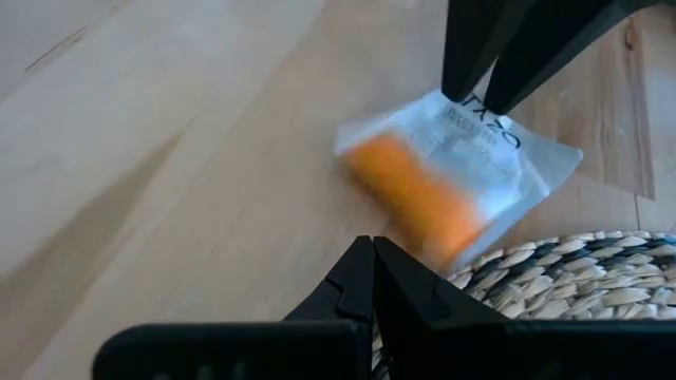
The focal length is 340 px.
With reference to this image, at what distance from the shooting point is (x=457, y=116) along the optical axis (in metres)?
0.143

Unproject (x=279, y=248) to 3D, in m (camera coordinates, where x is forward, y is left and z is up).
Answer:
(0.122, 0.023, -0.021)

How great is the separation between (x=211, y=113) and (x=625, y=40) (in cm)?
23.9

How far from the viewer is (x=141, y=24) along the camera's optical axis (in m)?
0.174

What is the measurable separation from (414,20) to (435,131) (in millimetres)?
97

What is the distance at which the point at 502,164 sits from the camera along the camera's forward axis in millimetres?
136

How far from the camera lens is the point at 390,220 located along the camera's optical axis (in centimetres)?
13.0

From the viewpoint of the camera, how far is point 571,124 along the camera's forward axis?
16.3 centimetres

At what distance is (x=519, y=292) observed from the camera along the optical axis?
118 mm

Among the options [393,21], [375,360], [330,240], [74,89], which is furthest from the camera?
[393,21]

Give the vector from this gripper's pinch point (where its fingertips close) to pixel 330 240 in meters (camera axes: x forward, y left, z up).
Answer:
(0.016, 0.015, 0.000)

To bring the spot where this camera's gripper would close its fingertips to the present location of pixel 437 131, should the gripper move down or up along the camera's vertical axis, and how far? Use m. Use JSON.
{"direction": "up", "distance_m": 0.042}

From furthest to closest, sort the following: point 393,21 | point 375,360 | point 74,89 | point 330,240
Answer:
point 393,21, point 74,89, point 330,240, point 375,360

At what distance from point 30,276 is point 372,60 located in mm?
167

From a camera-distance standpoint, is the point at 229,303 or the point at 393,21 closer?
the point at 229,303

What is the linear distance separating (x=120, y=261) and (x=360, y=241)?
84 millimetres

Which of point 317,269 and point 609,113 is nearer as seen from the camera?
point 317,269

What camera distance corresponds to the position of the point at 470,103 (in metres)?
0.149

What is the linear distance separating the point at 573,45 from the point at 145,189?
0.169m

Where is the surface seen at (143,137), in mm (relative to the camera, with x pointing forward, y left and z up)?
(143, 84, 22)

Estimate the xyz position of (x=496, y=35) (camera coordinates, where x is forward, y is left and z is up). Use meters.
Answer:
(0.116, -0.053, 0.053)

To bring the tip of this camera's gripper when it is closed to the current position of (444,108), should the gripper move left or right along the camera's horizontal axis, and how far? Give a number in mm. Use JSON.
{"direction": "right", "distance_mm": 32}

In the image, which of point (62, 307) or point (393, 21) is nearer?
point (62, 307)

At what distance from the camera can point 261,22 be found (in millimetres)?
185

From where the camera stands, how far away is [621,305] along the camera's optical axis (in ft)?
0.386

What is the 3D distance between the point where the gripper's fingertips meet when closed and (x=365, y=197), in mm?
29
